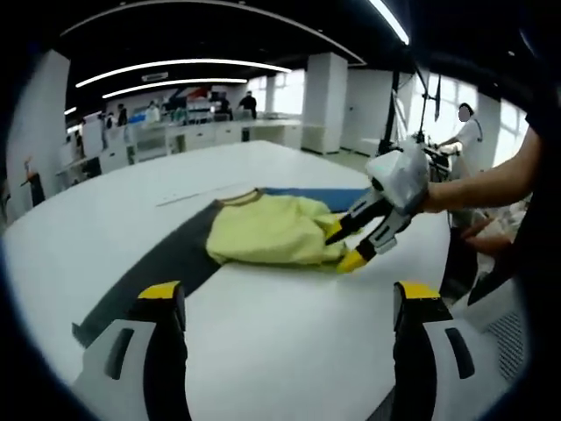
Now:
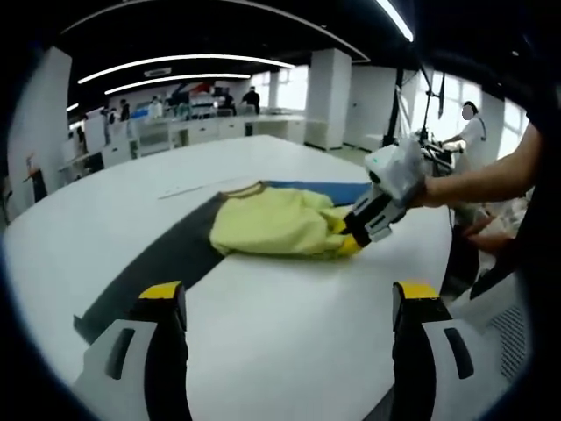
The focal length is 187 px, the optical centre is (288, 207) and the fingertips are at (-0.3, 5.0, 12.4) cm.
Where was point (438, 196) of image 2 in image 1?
[440, 202]
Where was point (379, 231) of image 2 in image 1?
[385, 244]
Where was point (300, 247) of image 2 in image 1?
[298, 256]
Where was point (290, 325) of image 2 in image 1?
[289, 334]
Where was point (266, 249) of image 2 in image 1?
[262, 258]
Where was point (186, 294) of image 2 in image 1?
[184, 298]
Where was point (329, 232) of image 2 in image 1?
[325, 241]
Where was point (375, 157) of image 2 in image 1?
[378, 164]
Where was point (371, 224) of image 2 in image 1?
[376, 237]
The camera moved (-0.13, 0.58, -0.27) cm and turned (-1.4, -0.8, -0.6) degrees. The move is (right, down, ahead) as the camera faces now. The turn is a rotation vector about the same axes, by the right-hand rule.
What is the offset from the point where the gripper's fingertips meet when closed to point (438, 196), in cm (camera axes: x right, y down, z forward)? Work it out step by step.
Same point in image 1: (440, 202)
Lens distortion: too large to triangulate
Depth by eye ≈ 20.5 cm
Right of the camera ≈ 21.9 cm
Down from the camera ≈ -1.5 cm
Offset = (right, down, depth) - fingertips = (21.9, -1.5, 20.5) - (-0.3, 5.0, 12.4) = (22.2, -6.5, 8.1) cm
Is that point where the fingertips would close? no
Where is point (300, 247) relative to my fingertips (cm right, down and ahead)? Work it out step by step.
Same point in image 1: (298, 256)
Lens distortion: small
Without the rotation = (298, 256) rotated by (1.4, 0.8, 0.6) degrees = (300, 251)
Parallax in y = 251 - 247 = 4 px, too small to triangulate
Depth by eye ≈ 26.5 cm
Right of the camera = (x - centre x) · depth / focal length = (300 - 288) · 26.5 / 187 = 1.7 cm
Down from the camera = (y - centre y) · depth / focal length = (247 - 207) · 26.5 / 187 = 5.7 cm
Offset = (right, down, depth) - fingertips = (1.7, 5.7, 26.5) - (-0.3, 5.0, 12.4) = (2.0, 0.7, 14.1) cm
Is that point where the fingertips would close? no
